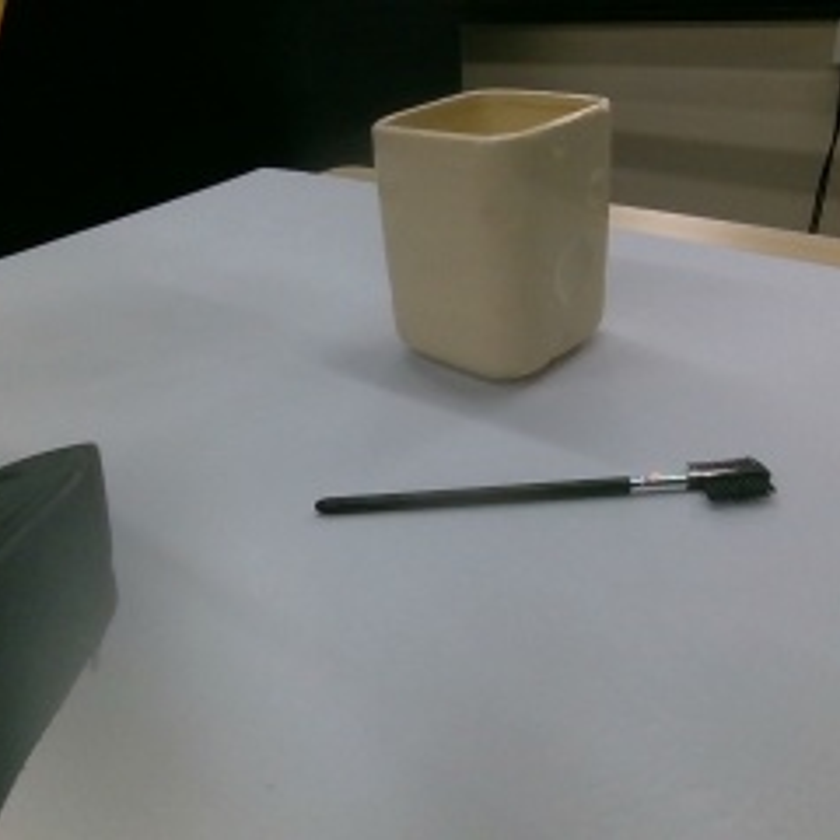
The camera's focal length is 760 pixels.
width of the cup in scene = 3.9 inches
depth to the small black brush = 10.8 inches
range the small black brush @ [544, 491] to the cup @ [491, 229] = 4.1 inches
